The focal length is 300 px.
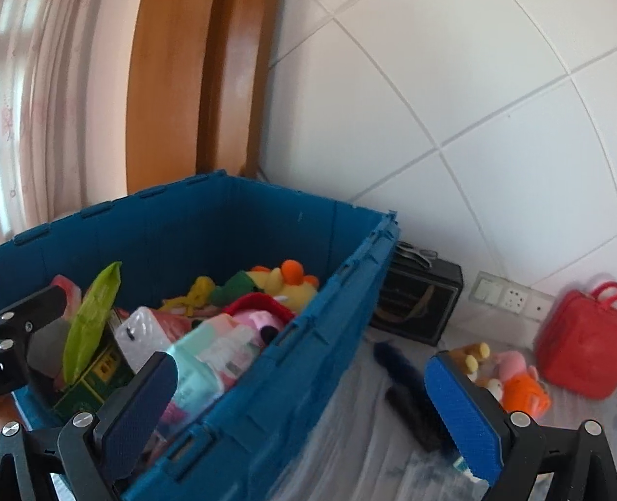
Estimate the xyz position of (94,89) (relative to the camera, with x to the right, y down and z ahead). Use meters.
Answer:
(-0.937, -0.736, 0.934)

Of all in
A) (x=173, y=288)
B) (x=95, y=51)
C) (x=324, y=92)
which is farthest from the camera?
(x=95, y=51)

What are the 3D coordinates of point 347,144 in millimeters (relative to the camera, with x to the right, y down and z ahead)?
(92, -251, 678)

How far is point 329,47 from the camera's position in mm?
597

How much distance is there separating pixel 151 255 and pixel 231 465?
46.2cm

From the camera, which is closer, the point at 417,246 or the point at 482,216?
the point at 482,216

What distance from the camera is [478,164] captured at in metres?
0.580

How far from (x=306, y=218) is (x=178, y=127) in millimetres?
403

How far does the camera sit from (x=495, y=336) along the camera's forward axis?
27.15 inches

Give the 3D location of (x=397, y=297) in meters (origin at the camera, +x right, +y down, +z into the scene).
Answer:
(0.196, 0.101, 0.635)

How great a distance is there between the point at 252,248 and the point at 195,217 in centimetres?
15.3

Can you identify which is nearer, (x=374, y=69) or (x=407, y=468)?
(x=407, y=468)

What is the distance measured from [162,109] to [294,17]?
1.344 ft

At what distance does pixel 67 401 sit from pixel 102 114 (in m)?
1.254

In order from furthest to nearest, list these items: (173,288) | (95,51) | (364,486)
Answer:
(95,51), (173,288), (364,486)

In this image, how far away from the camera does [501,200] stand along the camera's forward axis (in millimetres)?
585

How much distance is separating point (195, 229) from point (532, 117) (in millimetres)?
786

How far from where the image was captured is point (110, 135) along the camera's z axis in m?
0.993

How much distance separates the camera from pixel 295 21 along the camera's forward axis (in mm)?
591

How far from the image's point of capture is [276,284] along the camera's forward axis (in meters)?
0.473

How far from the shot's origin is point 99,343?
0.266m

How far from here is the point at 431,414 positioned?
44.7 cm

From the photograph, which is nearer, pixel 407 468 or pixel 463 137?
pixel 407 468
